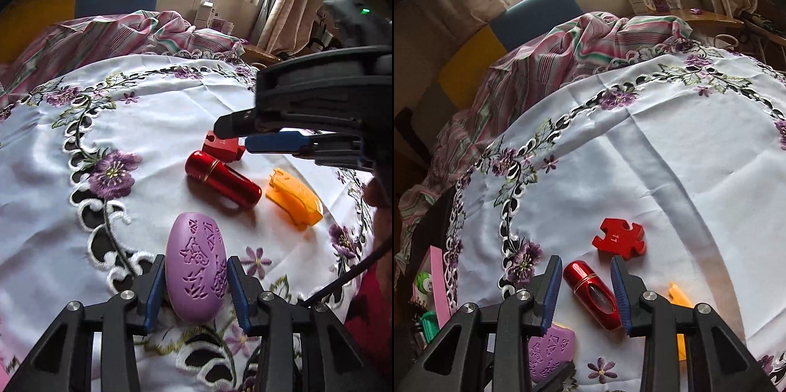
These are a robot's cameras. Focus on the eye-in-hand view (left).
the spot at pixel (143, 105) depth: 9.1 inches
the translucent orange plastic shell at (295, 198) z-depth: 6.5 inches
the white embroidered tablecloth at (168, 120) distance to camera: 8.7 inches
